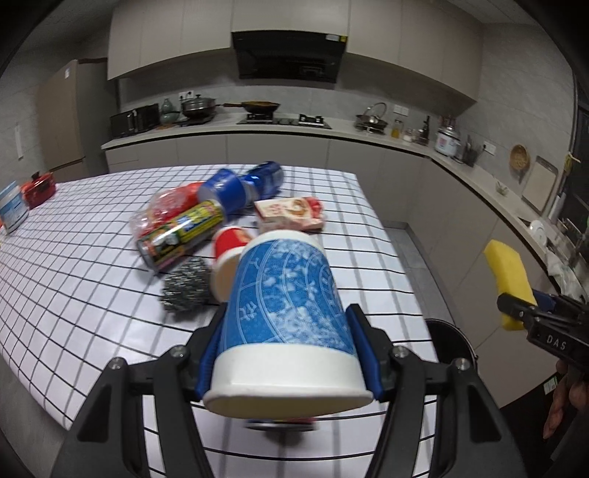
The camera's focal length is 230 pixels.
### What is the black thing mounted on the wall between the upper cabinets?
It is a range hood.

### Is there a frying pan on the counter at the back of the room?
Yes, there is a frying pan at the back.

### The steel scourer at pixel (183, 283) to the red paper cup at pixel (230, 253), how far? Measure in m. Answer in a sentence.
A straight line from the steel scourer at pixel (183, 283) to the red paper cup at pixel (230, 253) would be 0.062m long.

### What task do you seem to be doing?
Clearing items off a table

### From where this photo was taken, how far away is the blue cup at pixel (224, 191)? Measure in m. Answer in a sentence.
The distance between the lens and the blue cup at pixel (224, 191) is 0.333m.

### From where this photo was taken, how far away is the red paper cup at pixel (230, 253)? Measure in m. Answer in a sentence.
The camera's distance to the red paper cup at pixel (230, 253) comes out to 0.206m.

